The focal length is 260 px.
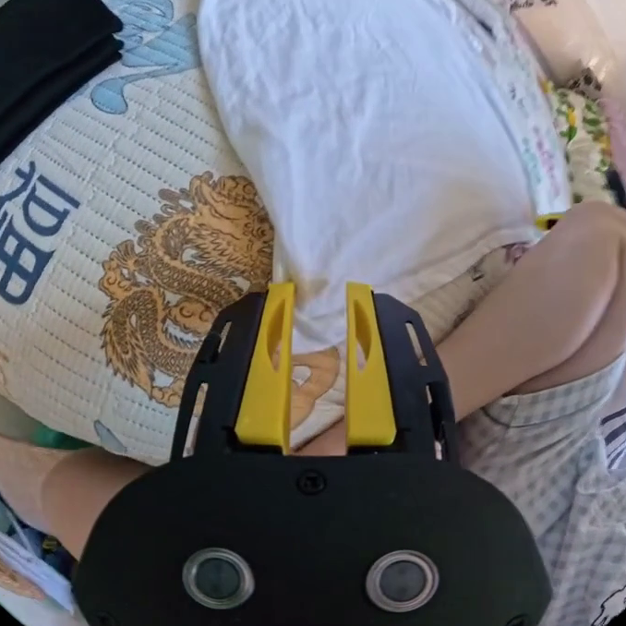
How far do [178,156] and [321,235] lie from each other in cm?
10.6

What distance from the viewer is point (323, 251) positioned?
0.553 ft

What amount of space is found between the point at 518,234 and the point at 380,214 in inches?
10.66

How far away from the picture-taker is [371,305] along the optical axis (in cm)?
10.3

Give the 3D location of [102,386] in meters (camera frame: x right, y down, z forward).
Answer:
(-0.115, 0.044, 0.113)

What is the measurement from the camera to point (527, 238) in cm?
30.6

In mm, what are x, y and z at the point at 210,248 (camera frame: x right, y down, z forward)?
(-61, -37, 142)

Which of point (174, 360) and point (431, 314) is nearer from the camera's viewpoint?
point (174, 360)

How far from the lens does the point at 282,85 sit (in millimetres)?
141

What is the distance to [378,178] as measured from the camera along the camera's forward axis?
7.14 inches

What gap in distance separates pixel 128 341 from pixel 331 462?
127mm

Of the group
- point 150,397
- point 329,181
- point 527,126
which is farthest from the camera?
point 527,126

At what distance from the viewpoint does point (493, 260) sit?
270 mm

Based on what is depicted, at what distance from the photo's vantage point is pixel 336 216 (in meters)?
0.171

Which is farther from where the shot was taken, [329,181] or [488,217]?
[488,217]

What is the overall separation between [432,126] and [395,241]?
142 mm

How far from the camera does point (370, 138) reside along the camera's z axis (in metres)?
0.175

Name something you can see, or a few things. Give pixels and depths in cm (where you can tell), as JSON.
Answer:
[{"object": "white T-shirt", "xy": [361, 103], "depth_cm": 16.7}, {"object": "printed quilt", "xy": [83, 195]}]
